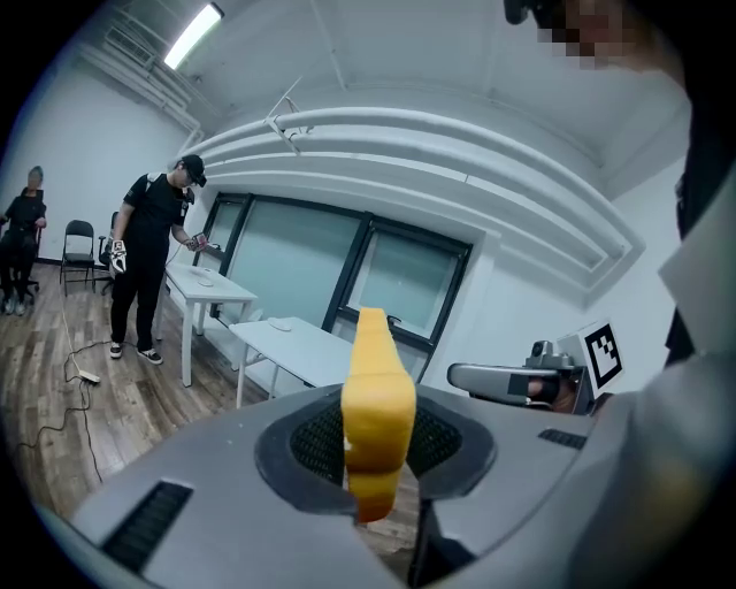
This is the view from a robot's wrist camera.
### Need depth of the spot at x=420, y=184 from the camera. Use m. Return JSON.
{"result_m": 1.120}

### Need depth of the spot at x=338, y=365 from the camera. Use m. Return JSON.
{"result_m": 0.807}

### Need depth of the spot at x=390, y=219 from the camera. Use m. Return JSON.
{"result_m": 1.411}

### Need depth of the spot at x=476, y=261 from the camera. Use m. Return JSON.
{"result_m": 1.021}

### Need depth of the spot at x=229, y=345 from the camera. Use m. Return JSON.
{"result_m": 1.547}

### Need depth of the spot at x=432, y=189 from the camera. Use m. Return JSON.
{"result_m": 1.100}

